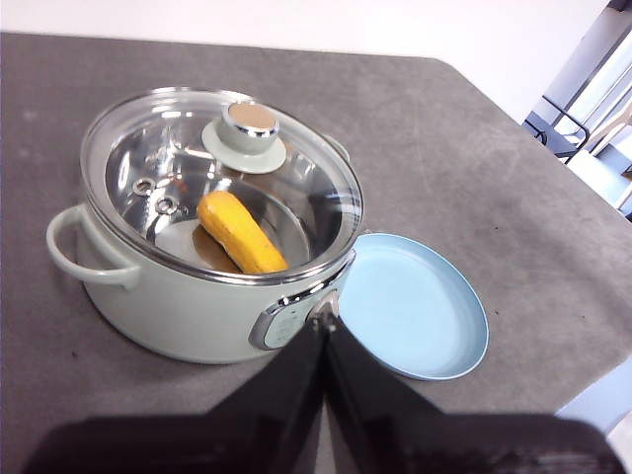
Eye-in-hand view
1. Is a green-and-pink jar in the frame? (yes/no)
No
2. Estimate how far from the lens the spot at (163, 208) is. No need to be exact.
451 millimetres
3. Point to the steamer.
(198, 307)
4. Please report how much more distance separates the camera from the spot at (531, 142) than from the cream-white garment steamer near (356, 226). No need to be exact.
No cream-white garment steamer in view
